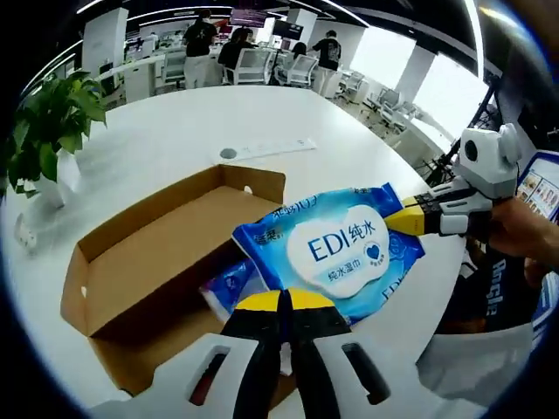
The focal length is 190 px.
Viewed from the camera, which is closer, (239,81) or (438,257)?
(438,257)

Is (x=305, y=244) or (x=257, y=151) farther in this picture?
(x=257, y=151)

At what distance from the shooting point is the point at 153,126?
412 millimetres

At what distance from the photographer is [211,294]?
0.17 metres

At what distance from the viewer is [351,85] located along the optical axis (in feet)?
12.07

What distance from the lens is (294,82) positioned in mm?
2585

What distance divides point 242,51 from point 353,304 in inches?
100.53

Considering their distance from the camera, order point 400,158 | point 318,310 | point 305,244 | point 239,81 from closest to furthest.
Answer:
point 318,310 → point 305,244 → point 400,158 → point 239,81

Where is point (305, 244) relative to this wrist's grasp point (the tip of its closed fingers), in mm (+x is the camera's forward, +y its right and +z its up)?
(4, 16, 24)

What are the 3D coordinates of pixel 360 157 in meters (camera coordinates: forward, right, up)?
(0.539, 0.236, 0.160)

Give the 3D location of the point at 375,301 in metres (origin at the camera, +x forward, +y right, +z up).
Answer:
(0.121, 0.071, -0.074)

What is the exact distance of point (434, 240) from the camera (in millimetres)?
394

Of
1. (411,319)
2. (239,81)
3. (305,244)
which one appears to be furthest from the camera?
(239,81)

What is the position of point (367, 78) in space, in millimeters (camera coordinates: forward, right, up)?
(3689, 2175, 3478)

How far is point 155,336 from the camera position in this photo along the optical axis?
14.9 centimetres

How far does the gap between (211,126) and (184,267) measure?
0.44m

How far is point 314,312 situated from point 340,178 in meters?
0.40

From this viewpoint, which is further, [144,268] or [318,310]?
[144,268]

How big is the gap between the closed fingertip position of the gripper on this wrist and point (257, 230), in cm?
3.9

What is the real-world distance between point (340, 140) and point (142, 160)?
0.59 m

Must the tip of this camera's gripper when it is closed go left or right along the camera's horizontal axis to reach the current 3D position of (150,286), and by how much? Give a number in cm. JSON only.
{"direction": "left", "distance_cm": 12.5}

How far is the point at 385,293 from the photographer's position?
5.04 inches

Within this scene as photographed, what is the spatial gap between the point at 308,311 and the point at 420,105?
5.14 m

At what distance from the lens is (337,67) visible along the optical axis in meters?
2.59

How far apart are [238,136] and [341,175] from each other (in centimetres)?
28.5

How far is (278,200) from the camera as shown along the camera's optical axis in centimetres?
23.6

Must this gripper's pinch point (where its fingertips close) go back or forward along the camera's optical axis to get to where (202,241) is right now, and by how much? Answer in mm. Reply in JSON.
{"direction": "forward", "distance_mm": 58}
